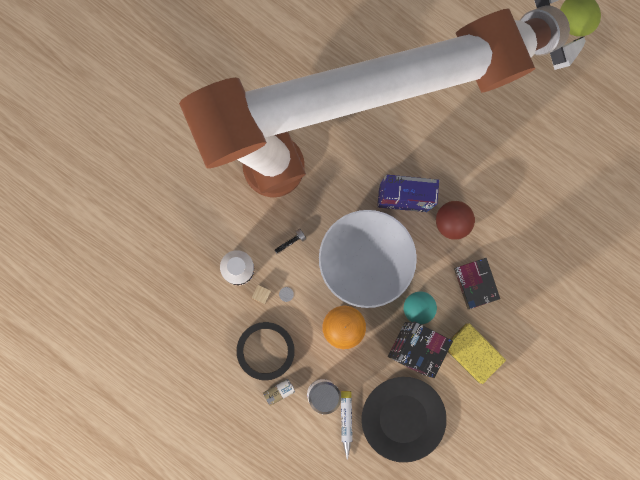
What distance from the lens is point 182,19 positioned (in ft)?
8.044

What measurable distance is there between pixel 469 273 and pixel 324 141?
1.111ft

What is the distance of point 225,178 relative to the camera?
2.436 metres

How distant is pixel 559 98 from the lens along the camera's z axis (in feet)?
8.076

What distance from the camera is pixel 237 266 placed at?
7.577 ft

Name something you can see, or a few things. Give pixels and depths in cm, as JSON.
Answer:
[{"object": "box", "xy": [408, 193], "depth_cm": 227.8}, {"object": "bolt", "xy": [291, 241], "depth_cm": 241.7}]

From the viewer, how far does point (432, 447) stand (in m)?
2.401

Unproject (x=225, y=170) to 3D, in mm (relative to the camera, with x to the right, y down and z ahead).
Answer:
(-163, -120, 2437)

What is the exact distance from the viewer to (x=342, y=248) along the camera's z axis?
242.8 cm

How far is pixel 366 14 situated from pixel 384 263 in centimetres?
43.6

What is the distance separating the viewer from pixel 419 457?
2.399m

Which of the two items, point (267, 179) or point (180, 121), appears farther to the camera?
point (180, 121)

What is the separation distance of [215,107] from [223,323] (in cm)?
77.5

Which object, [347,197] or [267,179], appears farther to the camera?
[347,197]

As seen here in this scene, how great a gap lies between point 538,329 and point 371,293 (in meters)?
0.297

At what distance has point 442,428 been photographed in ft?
7.887

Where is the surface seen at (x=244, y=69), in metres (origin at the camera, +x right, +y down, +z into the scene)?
(-0.131, -0.296, 2.449)
